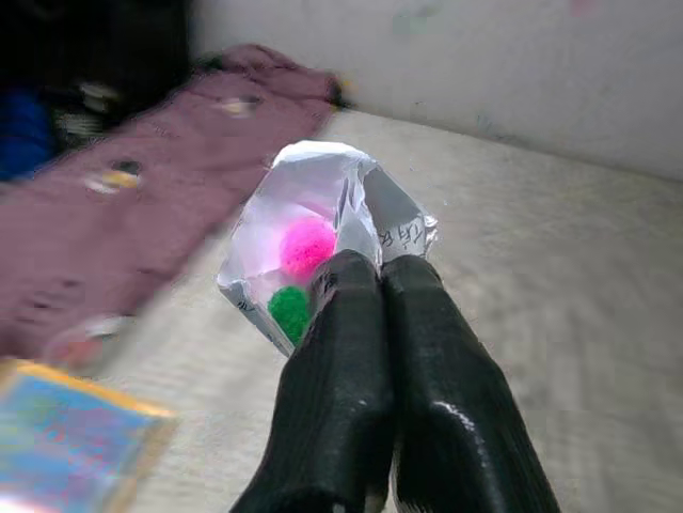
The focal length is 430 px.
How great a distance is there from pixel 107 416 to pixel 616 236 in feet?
3.174

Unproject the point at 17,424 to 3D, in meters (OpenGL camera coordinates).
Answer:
(-0.317, -0.167, -0.430)

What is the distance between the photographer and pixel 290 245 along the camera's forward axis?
0.127m

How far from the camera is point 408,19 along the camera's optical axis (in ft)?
3.927

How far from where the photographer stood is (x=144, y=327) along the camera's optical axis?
57.0 cm

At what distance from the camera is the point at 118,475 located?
417mm

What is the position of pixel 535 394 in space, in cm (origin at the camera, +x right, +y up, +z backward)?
(25.1, -18.0, -55.7)

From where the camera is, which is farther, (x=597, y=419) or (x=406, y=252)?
(x=597, y=419)

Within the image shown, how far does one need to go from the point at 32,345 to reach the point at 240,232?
1.640 ft

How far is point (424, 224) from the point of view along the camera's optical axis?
5.15 inches

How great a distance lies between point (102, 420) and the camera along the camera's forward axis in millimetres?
450

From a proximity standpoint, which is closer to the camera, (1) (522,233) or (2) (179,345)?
(2) (179,345)

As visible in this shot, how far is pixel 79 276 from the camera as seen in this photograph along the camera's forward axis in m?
0.592

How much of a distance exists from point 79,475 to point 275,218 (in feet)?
1.374

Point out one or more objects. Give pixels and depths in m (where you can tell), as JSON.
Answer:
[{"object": "pink pompom", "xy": [307, 247], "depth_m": 0.125}, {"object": "small clear plastic bag", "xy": [320, 230]}]

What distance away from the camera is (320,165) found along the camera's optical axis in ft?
0.427

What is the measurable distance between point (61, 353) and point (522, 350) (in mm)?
591

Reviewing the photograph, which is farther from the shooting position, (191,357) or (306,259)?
(191,357)
